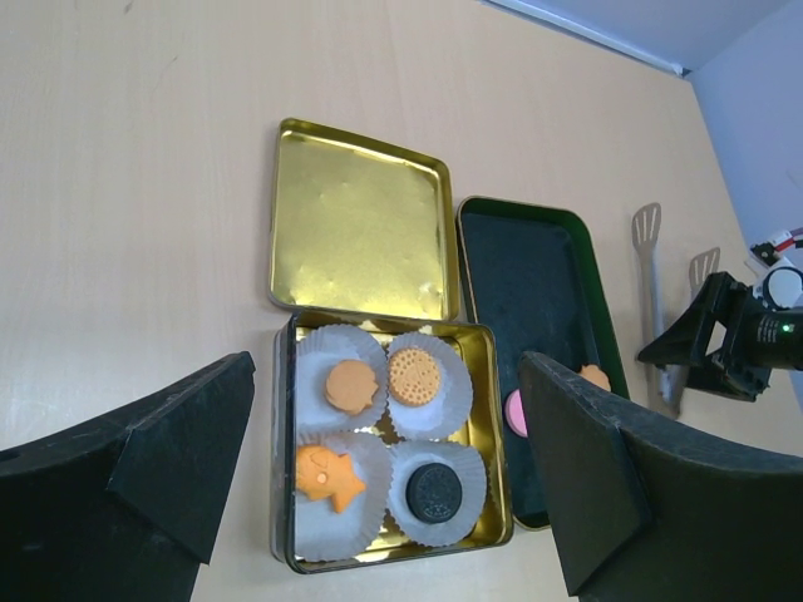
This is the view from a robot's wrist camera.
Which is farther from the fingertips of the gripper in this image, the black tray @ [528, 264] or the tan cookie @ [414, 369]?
The black tray.
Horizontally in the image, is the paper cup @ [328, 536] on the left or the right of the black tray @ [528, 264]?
Left.
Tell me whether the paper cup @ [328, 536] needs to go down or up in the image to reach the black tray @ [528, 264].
Up.
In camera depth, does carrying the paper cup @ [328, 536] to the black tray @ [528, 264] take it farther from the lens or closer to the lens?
Farther.
